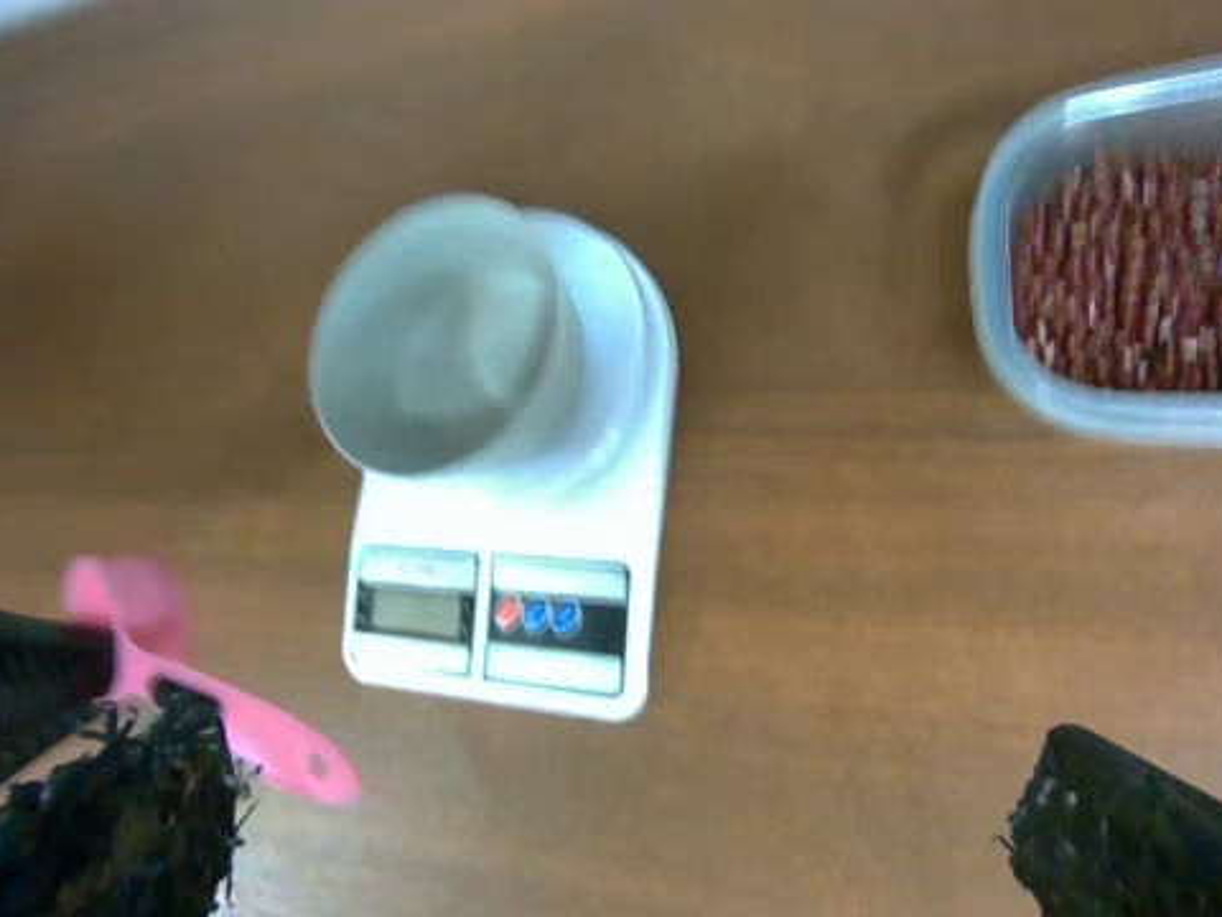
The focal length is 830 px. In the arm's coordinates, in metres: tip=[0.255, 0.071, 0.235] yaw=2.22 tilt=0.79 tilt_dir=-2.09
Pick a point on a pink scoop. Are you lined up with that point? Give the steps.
Pink scoop: pixel (123, 594)
Spot straight below the gripper: (876, 721)
Offset right in the picture ≈ -0.203 m
Offset up in the picture ≈ 0.036 m
Picture right, in the arm's axes = (cos(yaw), sin(yaw)) = (cos(2.22), sin(2.22)) = (-0.605, 0.797)
Picture up, in the arm's axes = (-sin(yaw), cos(yaw)) = (-0.797, -0.605)
Move = offset right × picture right + offset up × picture up = -0.203 × (-0.605, 0.797) + 0.036 × (-0.797, -0.605) = (0.094, -0.184) m
Target = tip + move = (0.255, 0.071) + (0.094, -0.184) = (0.349, -0.113) m
Distance to move = √(0.094² + (-0.184)²) = 0.207 m
Lined up (within 0.02 m)? 0.207 ≥ 0.02, so no
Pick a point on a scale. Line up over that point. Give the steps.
Scale: pixel (502, 561)
Spot straight below the gripper: (876, 721)
Offset right in the picture ≈ -0.154 m
Offset up in the picture ≈ 0.065 m
Picture right, in the arm's axes = (cos(yaw), sin(yaw)) = (cos(2.22), sin(2.22)) = (-0.605, 0.797)
Picture up, in the arm's axes = (-sin(yaw), cos(yaw)) = (-0.797, -0.605)
Move = offset right × picture right + offset up × picture up = -0.154 × (-0.605, 0.797) + 0.065 × (-0.797, -0.605) = (0.041, -0.162) m
Target = tip + move = (0.255, 0.071) + (0.041, -0.162) = (0.296, -0.091) m
Distance to move = √(0.041² + (-0.162)²) = 0.167 m
Lined up before the move (within 0.02 m)? 0.167 ≥ 0.02, so no
